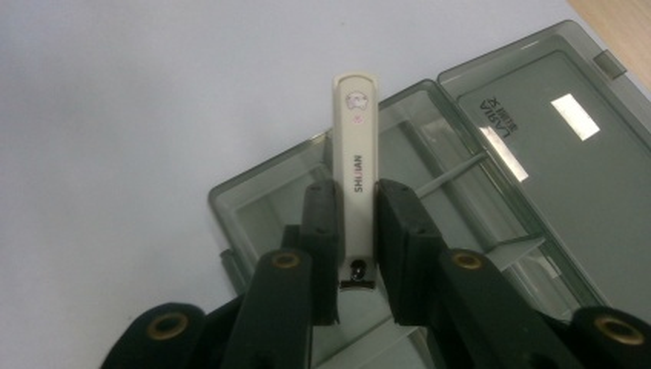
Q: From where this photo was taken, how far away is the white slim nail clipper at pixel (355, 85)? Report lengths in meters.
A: 0.090 m
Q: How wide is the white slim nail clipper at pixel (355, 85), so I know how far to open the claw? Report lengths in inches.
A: 0.4 in
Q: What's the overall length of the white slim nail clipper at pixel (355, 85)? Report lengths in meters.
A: 0.060 m
